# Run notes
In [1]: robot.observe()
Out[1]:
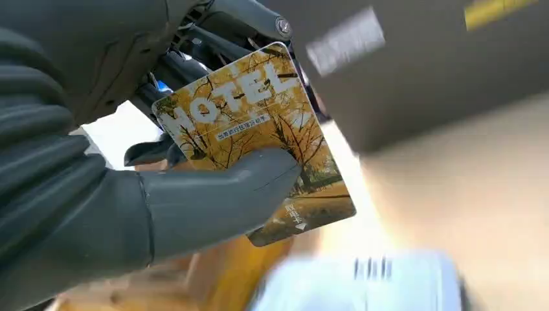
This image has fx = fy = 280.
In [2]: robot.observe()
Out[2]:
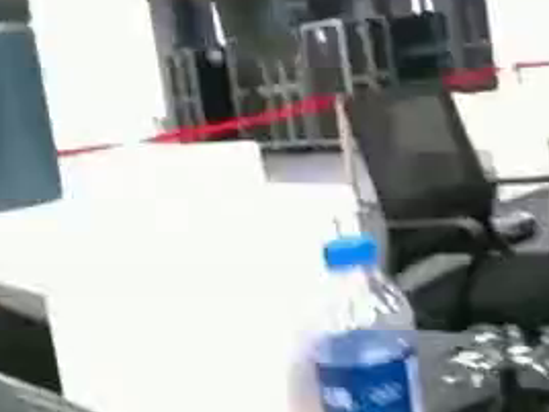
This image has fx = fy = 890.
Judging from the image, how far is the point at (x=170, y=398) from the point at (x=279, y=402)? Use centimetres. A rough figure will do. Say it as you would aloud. seven centimetres
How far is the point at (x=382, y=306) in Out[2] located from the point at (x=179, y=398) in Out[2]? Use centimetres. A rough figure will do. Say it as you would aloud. thirteen centimetres
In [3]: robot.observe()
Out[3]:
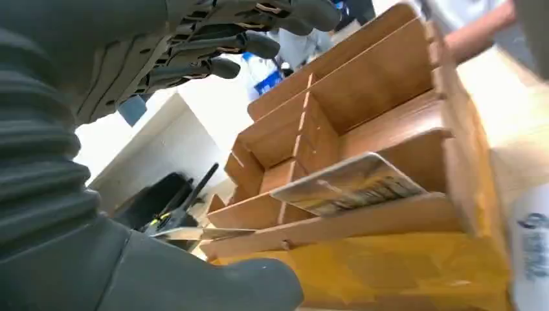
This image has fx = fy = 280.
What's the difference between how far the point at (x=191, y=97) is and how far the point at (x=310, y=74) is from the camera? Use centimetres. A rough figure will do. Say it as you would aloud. twenty-nine centimetres
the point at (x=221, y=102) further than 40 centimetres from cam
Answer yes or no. yes
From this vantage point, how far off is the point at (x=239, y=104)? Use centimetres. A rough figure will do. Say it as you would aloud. fifty-nine centimetres
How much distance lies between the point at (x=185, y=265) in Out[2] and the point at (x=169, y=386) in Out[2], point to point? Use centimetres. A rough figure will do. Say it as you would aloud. seven centimetres
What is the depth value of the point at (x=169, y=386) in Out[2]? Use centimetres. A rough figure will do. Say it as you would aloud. fifty-six centimetres
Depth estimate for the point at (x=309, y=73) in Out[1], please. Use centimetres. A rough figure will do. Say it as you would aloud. twenty-nine centimetres
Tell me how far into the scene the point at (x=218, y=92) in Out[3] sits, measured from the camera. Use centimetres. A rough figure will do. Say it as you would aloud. fifty-seven centimetres
